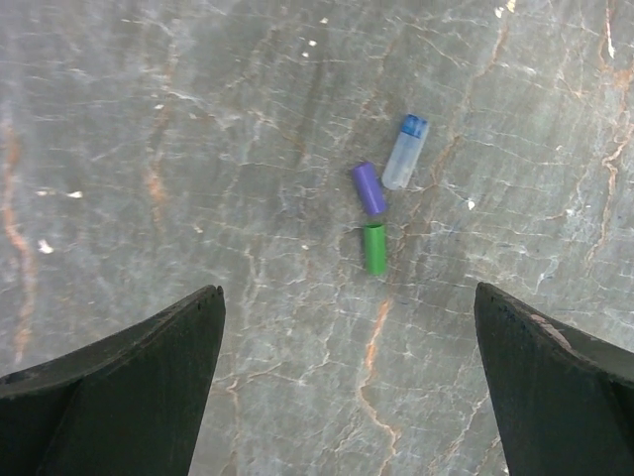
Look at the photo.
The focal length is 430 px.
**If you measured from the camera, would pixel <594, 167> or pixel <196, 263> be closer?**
pixel <594, 167>

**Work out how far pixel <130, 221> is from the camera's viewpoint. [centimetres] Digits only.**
29.6

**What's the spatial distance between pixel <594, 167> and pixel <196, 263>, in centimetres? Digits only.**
25.5

